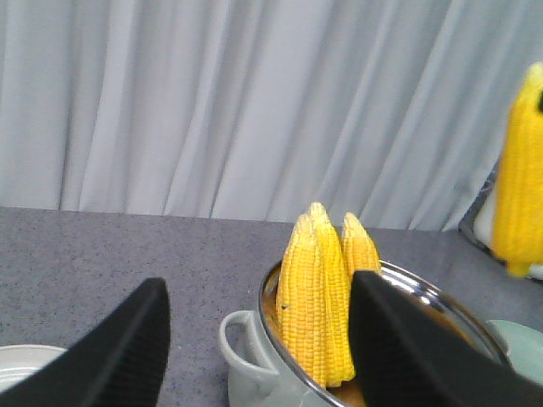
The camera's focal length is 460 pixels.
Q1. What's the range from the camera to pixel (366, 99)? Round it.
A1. Pixel (366, 99) sits about 80 cm away.

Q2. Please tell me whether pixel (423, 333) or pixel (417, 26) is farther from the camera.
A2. That's pixel (417, 26).

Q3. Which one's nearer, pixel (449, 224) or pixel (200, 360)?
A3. Going with pixel (200, 360).

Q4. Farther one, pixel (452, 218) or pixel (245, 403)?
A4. Pixel (452, 218) is further.

